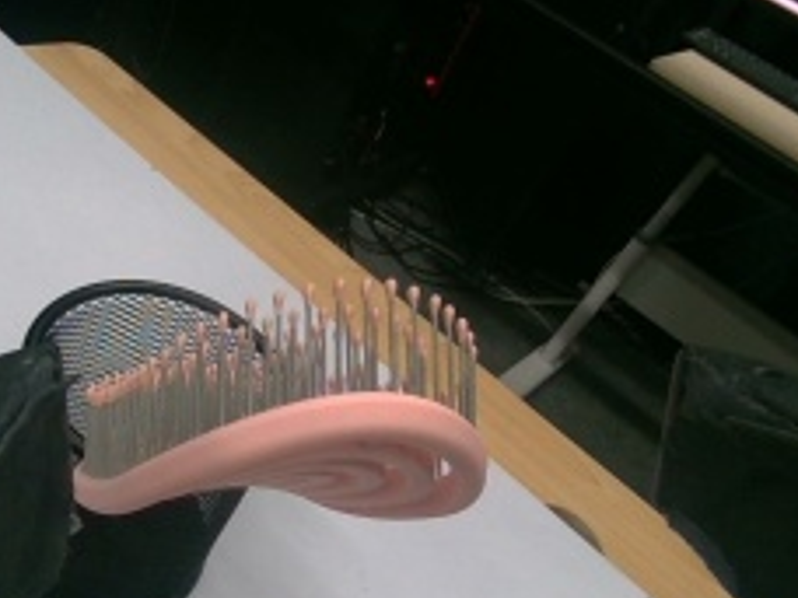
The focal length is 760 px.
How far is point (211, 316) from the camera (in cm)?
27.9
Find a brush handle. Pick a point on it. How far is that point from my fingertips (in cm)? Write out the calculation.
Where the fingertips would meet: pixel (359, 394), depth ≈ 11.2 cm
Brush handle: pixel (376, 452), depth ≈ 12.9 cm
Forward = object depth - fingertip depth = 12.9 - 11.2 = 1.7 cm
Right of the fingertips ≈ 0.4 cm
Down from the fingertips ≈ 1.1 cm
Total distance = √(forward² + right² + down²) = √(1.7² + 0.4² + 1.1²) = 2.1 cm
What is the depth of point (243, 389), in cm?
13.4
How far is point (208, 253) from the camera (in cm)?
47.1
